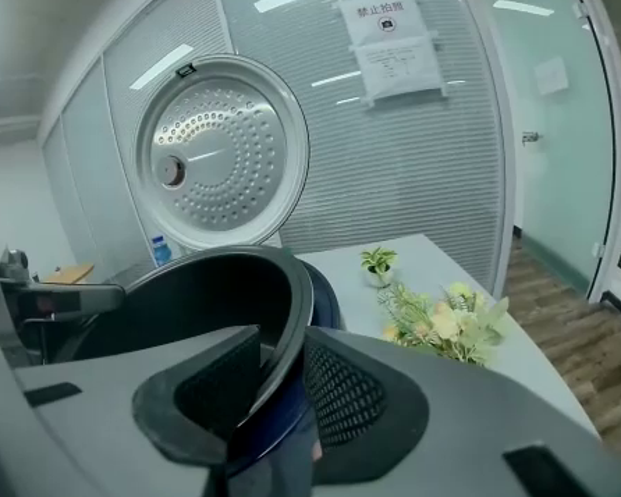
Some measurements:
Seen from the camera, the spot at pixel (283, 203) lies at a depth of 0.25 m.
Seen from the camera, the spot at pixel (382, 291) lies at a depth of 0.47 m.
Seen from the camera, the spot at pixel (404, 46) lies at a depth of 0.58 m.
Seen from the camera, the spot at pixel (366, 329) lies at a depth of 0.38 m.
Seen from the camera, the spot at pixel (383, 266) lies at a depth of 0.47 m.
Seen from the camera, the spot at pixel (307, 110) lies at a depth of 0.78 m.
